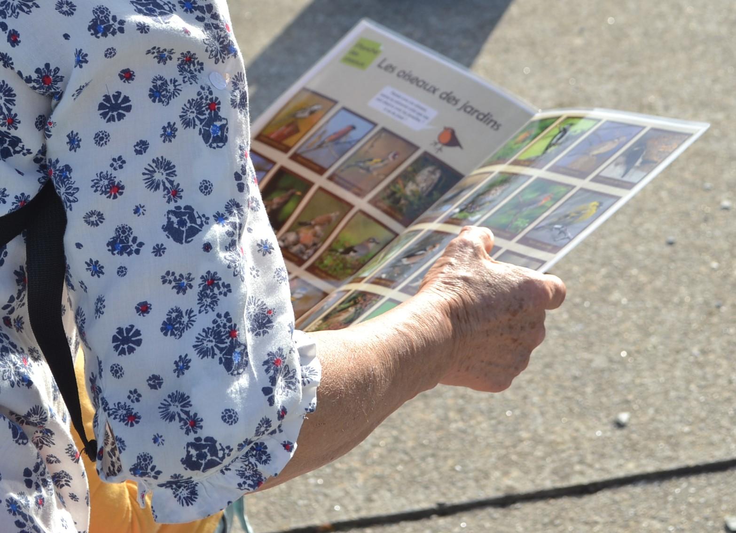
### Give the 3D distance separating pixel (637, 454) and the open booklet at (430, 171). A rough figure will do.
341 mm

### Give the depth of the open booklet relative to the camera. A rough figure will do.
782 mm

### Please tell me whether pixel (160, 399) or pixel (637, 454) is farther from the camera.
pixel (637, 454)

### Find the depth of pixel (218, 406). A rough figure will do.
529 mm

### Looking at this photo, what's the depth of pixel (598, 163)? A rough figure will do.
718 mm

